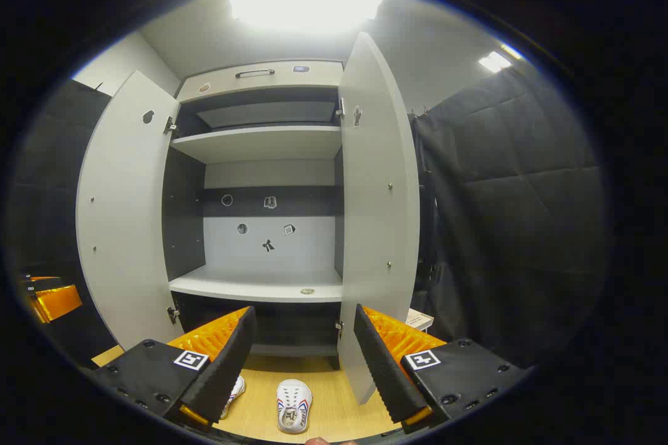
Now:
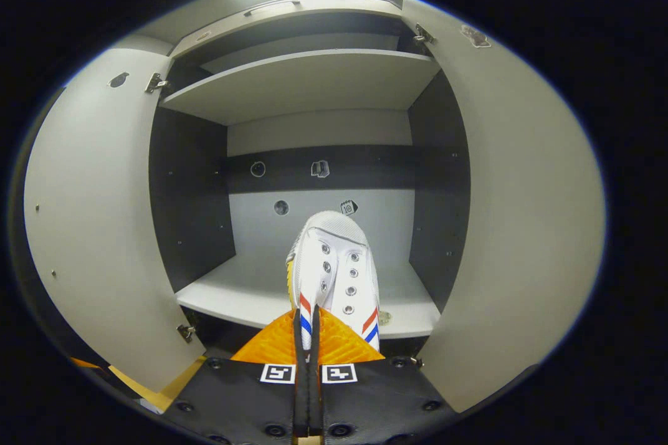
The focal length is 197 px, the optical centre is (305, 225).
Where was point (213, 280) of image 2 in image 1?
[193, 277]
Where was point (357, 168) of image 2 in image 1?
[295, 202]
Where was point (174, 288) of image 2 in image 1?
[168, 278]
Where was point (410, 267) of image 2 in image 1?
[334, 270]
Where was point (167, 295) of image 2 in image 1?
[164, 283]
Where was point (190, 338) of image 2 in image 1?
[175, 319]
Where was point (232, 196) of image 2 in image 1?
[205, 219]
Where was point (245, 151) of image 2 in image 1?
[218, 185]
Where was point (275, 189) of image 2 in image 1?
[238, 215]
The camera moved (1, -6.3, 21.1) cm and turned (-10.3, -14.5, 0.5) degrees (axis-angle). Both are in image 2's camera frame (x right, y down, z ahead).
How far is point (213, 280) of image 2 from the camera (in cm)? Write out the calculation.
Same point in image 1: (193, 277)
Lens distortion: too large to triangulate
Depth ≈ 39.8 cm
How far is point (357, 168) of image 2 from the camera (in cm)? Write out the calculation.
Same point in image 1: (295, 202)
Lens distortion: too large to triangulate
Depth ≈ 44.8 cm
